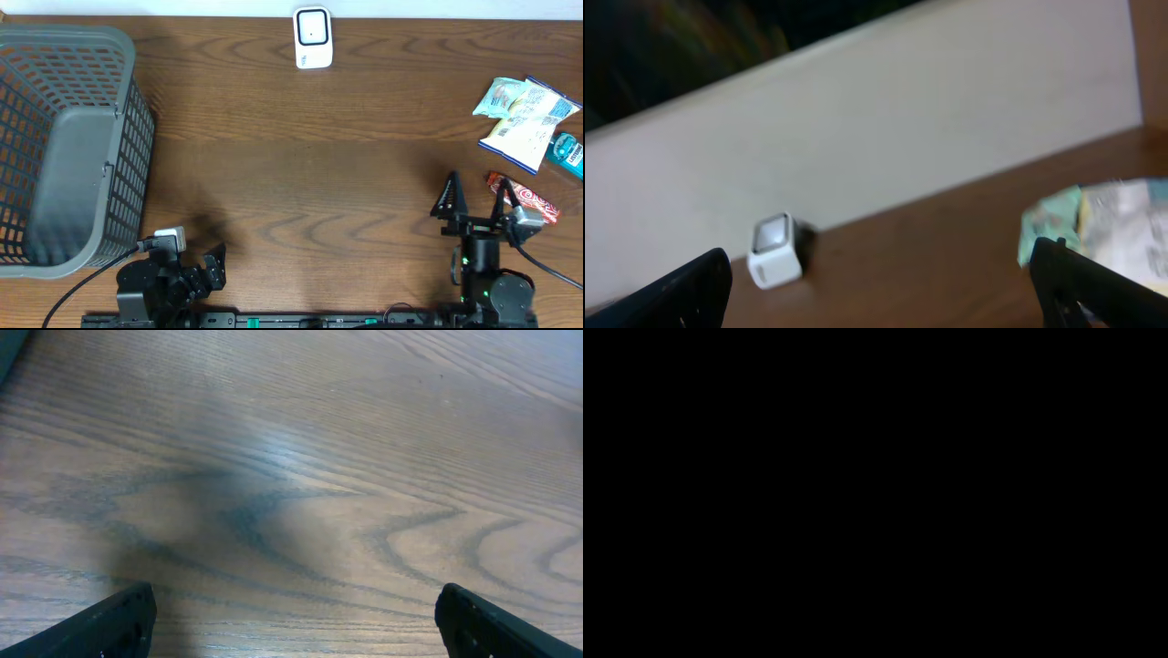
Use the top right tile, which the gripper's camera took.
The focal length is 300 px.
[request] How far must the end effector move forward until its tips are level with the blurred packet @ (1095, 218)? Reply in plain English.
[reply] About 23.8 cm.
